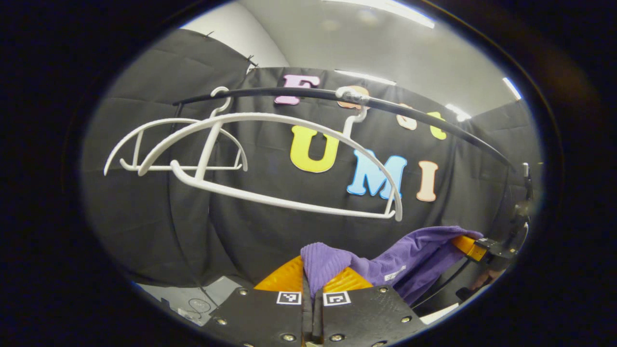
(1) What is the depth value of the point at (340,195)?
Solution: 94.2 cm, roughly.
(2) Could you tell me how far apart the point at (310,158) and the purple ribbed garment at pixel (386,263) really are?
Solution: It's about 85.0 cm.
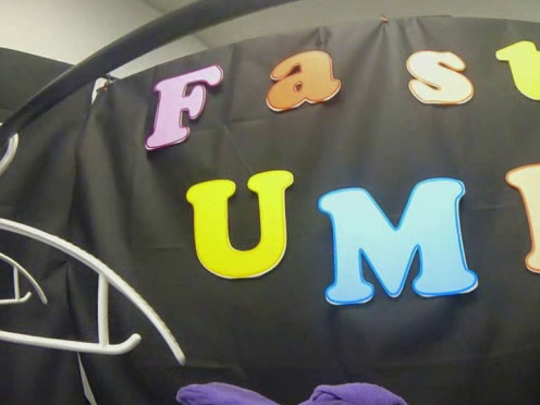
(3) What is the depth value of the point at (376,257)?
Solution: 78.9 cm, roughly.
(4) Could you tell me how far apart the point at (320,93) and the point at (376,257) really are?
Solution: It's about 58.8 cm.
